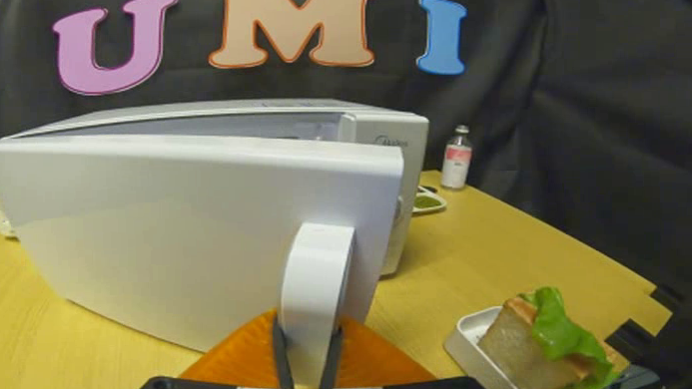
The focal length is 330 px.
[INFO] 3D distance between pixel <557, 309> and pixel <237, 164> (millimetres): 212
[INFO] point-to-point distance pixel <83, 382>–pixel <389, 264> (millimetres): 363
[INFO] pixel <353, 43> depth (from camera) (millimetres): 638
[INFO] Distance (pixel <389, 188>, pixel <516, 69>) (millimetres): 820
